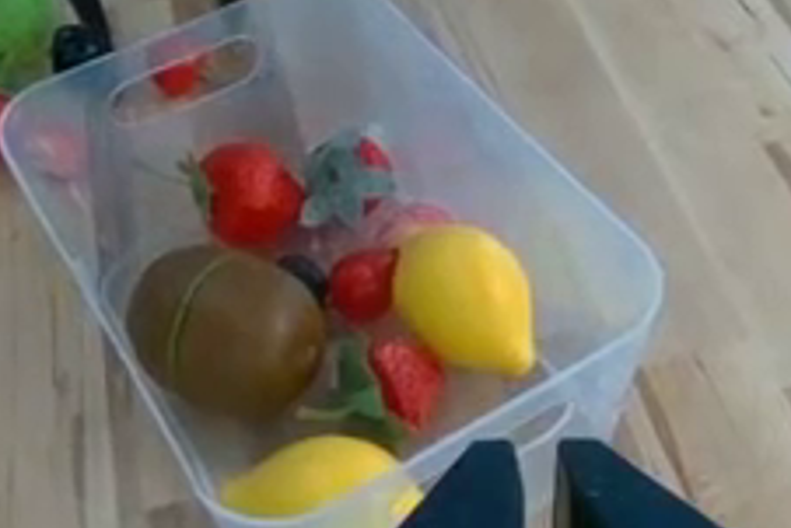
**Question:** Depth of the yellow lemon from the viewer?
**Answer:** The depth of the yellow lemon is 33.0 centimetres.

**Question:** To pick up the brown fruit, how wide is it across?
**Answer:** A grasp on the brown fruit requires a jaw opening of about 6.8 centimetres.

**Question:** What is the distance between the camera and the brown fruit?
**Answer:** From the viewpoint of this photo, the brown fruit is 35.4 centimetres away.

